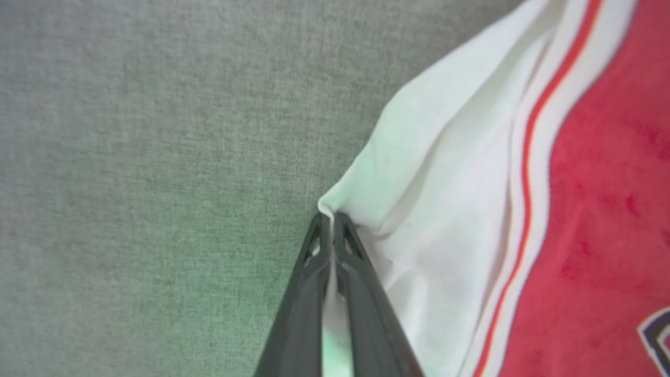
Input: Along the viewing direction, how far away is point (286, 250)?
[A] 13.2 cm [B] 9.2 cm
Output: B
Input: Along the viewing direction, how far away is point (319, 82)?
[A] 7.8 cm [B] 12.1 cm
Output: A
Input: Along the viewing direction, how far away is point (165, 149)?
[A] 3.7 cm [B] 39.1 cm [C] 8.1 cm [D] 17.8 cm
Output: C
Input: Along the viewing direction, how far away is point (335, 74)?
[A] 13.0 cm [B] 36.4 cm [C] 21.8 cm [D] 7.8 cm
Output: D
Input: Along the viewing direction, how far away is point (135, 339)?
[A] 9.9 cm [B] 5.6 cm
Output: A
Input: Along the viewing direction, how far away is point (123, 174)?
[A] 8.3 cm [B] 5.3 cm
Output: A
